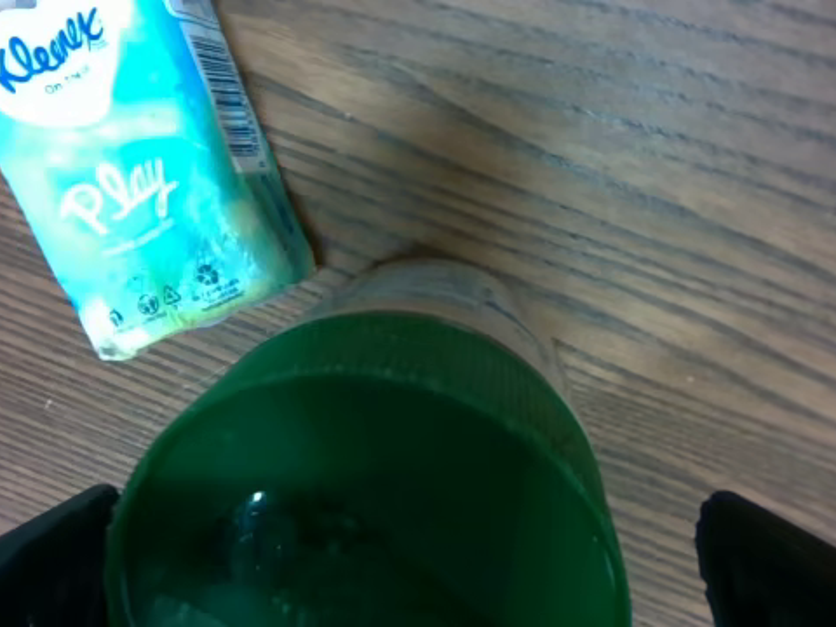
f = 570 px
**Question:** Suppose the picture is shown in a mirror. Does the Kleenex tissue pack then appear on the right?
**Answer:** yes

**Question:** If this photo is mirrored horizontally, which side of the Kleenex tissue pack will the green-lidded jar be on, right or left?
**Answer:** left

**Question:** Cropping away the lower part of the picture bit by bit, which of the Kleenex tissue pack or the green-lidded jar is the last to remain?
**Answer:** the Kleenex tissue pack

